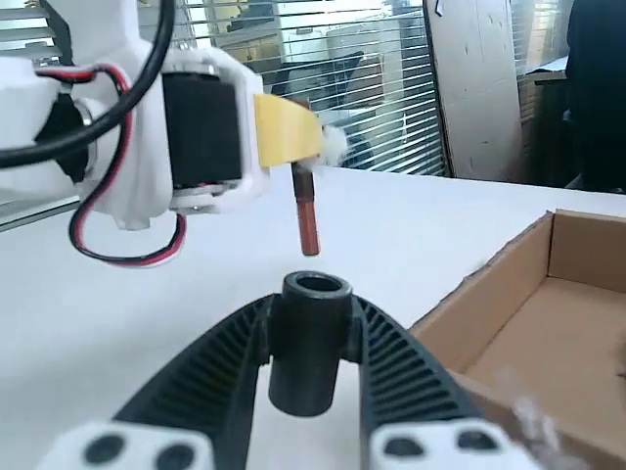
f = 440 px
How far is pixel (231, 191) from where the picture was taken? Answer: From the viewpoint of this photo, pixel (231, 191) is 128mm away.
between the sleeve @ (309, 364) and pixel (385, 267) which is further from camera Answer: Of the sleeve @ (309, 364) and pixel (385, 267), the one with the larger depth is pixel (385, 267).
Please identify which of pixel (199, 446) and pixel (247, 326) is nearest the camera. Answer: Checking pixel (199, 446) against pixel (247, 326), the one with less depth is pixel (199, 446).
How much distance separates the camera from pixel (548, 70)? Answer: The camera sees pixel (548, 70) at a depth of 1354mm.
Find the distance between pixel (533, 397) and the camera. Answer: The camera sees pixel (533, 397) at a depth of 188mm.
